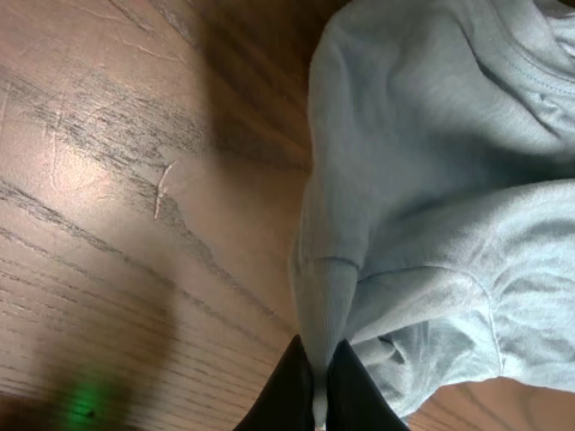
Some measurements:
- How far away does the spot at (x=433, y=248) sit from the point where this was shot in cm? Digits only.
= 17.1
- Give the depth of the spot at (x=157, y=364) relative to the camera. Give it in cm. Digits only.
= 19.0
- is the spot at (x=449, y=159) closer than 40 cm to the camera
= Yes.
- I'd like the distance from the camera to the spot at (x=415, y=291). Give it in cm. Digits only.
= 17.1
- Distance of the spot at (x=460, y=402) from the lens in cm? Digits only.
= 25.4
